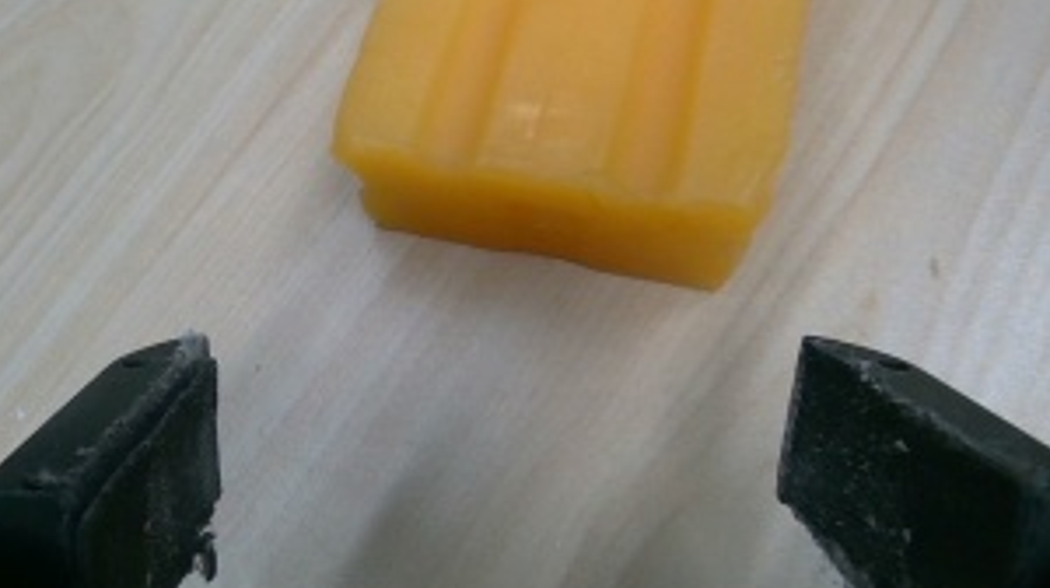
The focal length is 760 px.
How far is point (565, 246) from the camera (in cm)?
13.7
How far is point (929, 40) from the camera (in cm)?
14.9
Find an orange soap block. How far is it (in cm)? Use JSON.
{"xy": [572, 96], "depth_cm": 12.1}
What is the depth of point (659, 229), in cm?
11.9
